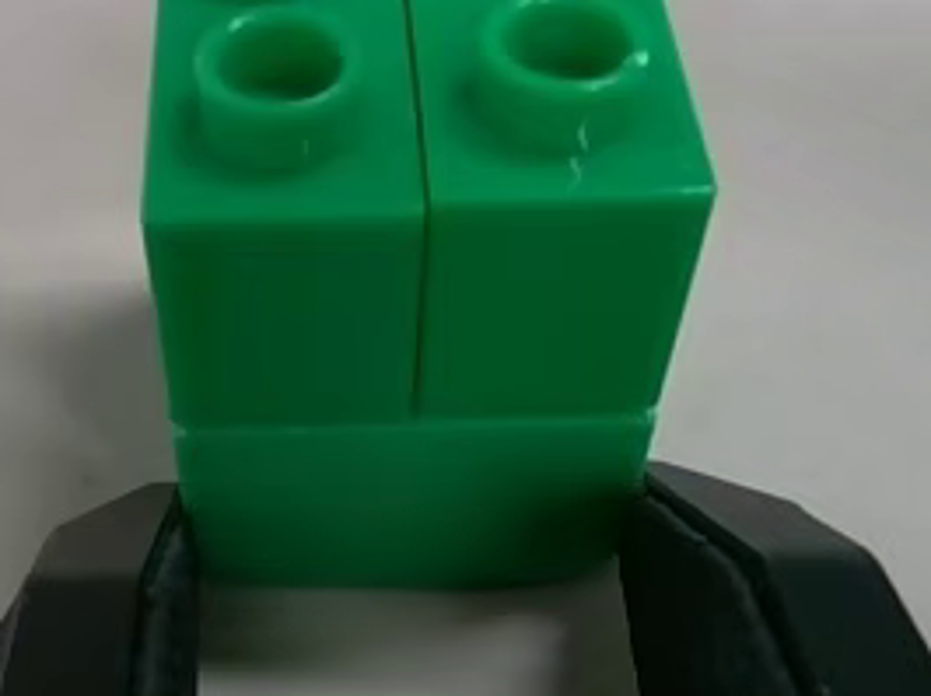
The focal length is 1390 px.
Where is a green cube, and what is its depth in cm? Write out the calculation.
Location: (278, 159)
Endpoints: (148, 139), (418, 139)
Apparent size = 418 − 148 = 270 px
True size ≈ 1.7 cm
Distance from the camera = focal length × true size ÷ apparent size = 1390 × 1.7 ÷ 270 = 8.8 cm
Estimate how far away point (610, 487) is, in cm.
10.1
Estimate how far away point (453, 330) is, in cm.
8.6
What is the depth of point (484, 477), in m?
0.099
